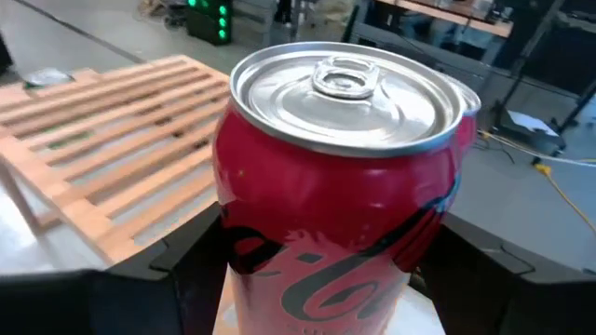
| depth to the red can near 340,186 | 6.5 centimetres |
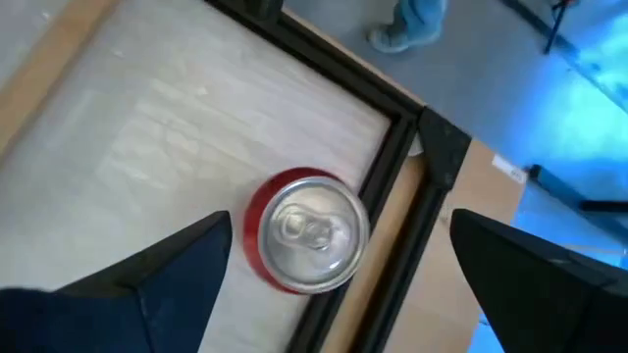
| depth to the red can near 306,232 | 16.8 centimetres |
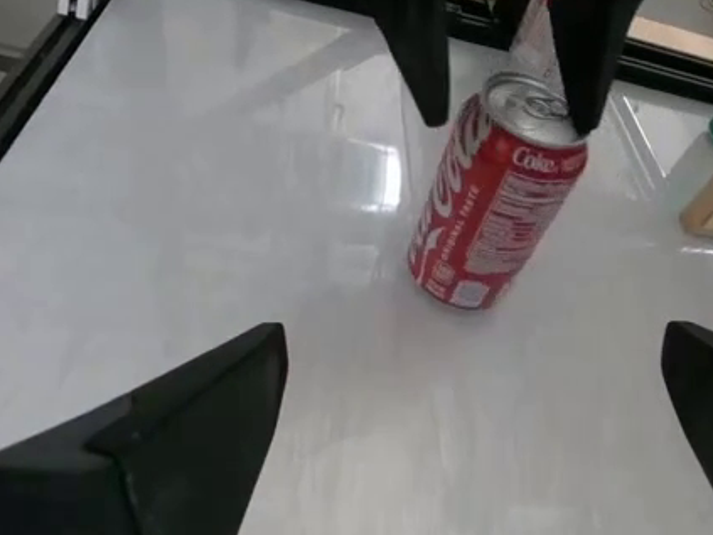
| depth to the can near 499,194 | 25.3 centimetres |
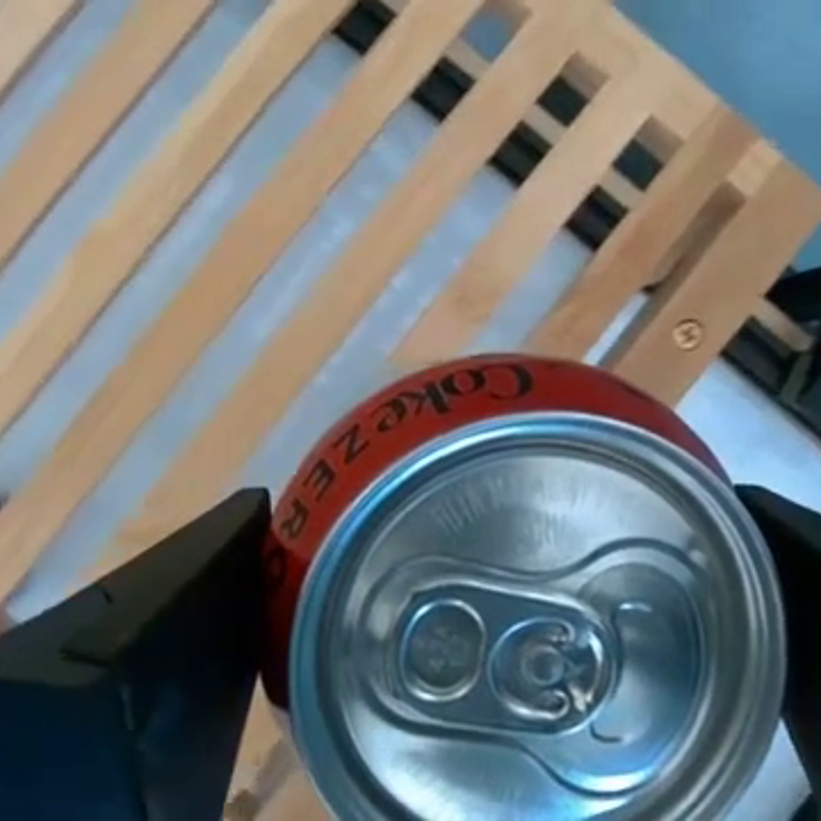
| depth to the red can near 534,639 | 8.1 centimetres |
